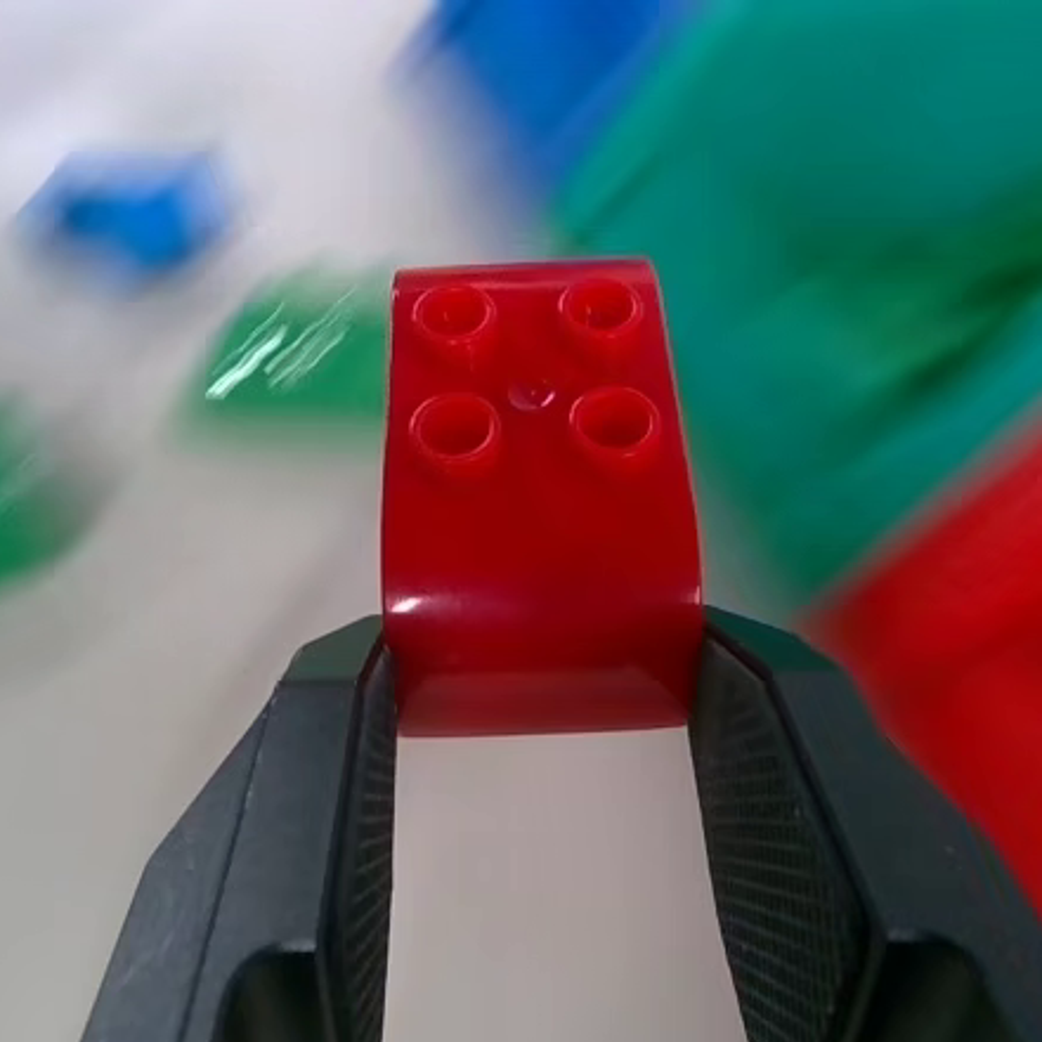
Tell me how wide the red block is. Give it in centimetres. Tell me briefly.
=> 3.1 centimetres
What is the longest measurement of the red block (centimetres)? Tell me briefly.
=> Roughly 5.4 centimetres at its longest.
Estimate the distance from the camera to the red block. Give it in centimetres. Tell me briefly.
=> It's about 9.5 centimetres away.
